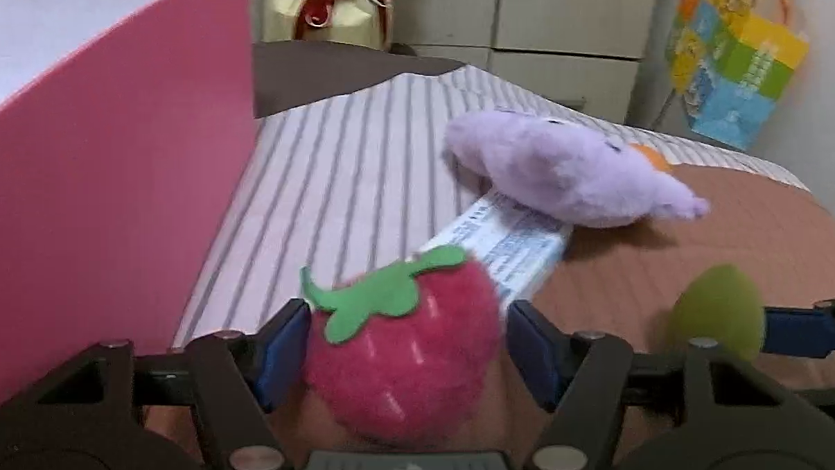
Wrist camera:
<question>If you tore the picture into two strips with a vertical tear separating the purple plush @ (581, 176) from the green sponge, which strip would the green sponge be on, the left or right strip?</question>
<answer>Right.</answer>
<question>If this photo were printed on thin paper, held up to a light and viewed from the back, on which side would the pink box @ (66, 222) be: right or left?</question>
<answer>Right.</answer>
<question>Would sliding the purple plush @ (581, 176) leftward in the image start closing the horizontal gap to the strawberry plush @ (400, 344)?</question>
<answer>Yes.</answer>
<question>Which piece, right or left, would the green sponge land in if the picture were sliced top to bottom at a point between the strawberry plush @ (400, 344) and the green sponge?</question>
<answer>Right.</answer>
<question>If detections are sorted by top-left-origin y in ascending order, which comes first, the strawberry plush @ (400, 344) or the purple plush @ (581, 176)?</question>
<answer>The purple plush.</answer>
